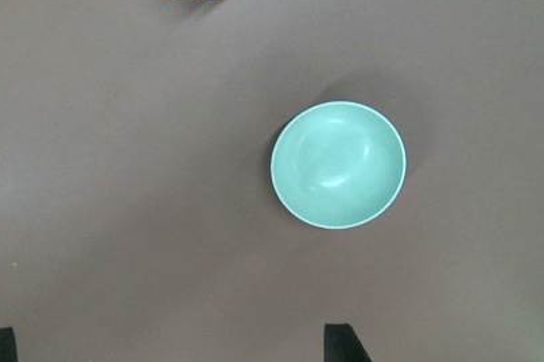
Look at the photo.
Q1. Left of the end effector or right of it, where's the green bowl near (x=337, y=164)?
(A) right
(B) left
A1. (A) right

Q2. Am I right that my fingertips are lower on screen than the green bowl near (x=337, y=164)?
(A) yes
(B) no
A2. (A) yes

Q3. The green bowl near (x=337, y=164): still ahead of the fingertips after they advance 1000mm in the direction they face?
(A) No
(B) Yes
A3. (A) No

